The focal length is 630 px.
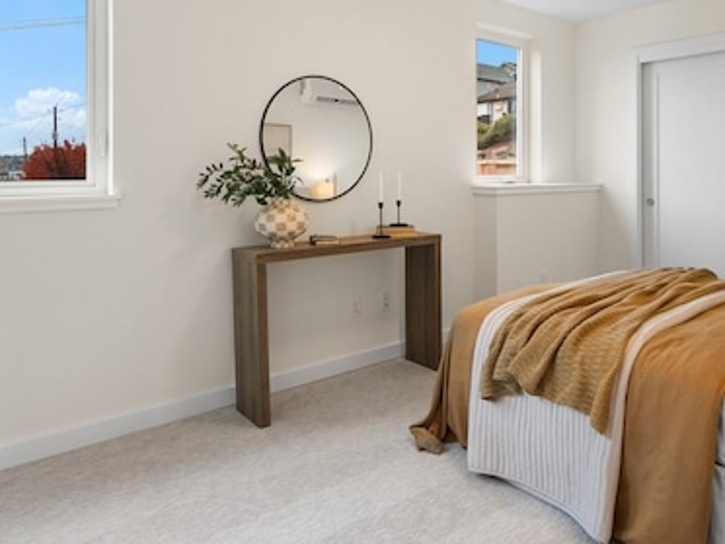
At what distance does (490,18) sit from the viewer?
13.8 feet

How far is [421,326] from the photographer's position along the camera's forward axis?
3.81 metres

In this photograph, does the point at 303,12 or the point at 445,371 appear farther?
the point at 303,12

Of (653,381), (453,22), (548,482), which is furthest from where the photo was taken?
(453,22)

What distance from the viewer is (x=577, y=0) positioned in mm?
4178

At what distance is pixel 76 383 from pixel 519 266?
274 cm

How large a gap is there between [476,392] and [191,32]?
2111mm

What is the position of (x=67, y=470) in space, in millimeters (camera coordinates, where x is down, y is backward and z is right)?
(780, -2653, -1151)

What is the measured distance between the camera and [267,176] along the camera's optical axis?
123 inches

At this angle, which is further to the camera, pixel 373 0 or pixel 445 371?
pixel 373 0

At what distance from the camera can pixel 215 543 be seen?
2.09 metres

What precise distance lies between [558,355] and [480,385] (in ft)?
1.18

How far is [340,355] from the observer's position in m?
3.71

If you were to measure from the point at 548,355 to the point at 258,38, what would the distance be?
2197 millimetres

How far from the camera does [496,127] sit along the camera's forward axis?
4.52 meters

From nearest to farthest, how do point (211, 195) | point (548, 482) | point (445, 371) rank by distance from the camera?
point (548, 482), point (445, 371), point (211, 195)

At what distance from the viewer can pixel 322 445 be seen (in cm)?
276

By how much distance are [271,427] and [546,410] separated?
1.37 metres

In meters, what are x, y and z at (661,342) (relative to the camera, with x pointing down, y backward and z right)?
(0.22, -1.92, 0.96)

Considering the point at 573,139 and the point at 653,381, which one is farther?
the point at 573,139

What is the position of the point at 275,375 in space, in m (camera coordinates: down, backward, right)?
(0.55, -3.45, -0.45)

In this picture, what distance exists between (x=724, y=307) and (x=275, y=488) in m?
1.86

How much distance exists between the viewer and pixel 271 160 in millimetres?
3237
